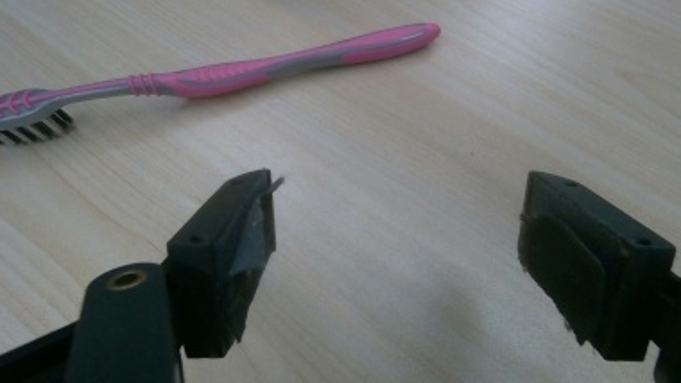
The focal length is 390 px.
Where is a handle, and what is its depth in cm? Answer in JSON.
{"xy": [210, 81], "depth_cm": 15.5}
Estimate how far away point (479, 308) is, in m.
0.130
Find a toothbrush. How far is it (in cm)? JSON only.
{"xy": [25, 119], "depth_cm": 13.9}
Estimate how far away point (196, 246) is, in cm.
6.3
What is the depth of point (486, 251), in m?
0.139
